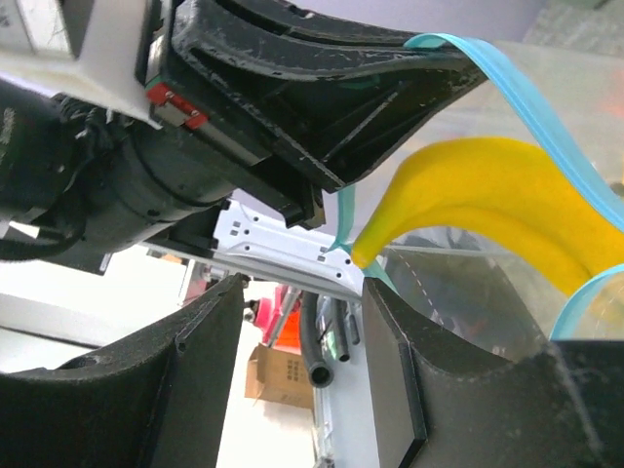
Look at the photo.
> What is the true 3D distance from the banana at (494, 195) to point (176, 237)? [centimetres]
About 38.3 centimetres apart.
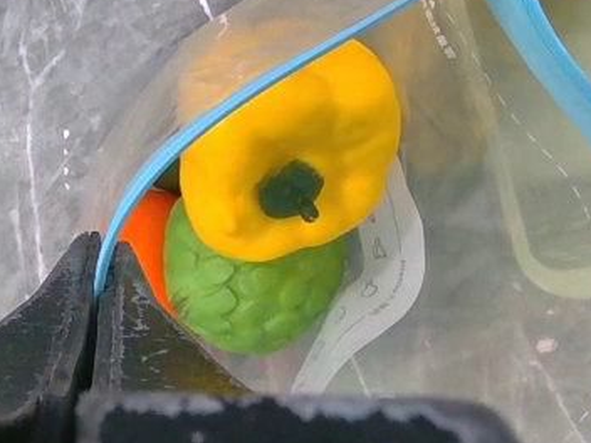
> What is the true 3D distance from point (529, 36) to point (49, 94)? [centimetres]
About 30.0 centimetres apart.
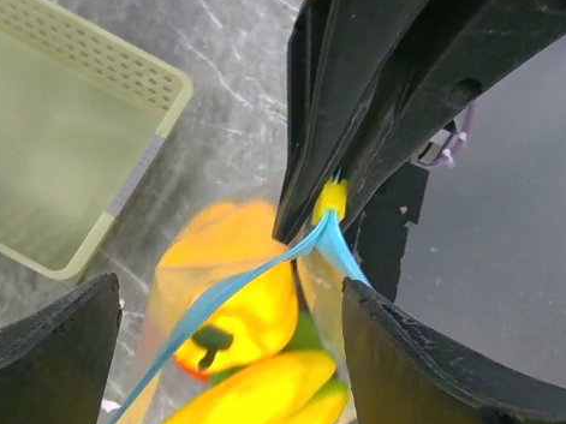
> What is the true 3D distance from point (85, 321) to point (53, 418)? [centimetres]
About 2.5 centimetres apart.
